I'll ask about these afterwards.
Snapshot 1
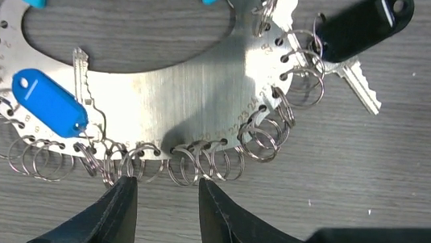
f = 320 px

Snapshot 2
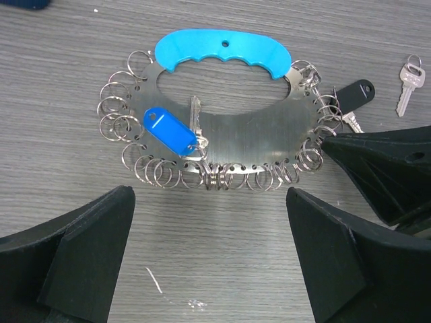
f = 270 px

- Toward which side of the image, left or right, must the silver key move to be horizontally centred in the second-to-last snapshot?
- Left
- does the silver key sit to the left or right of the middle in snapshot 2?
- Right
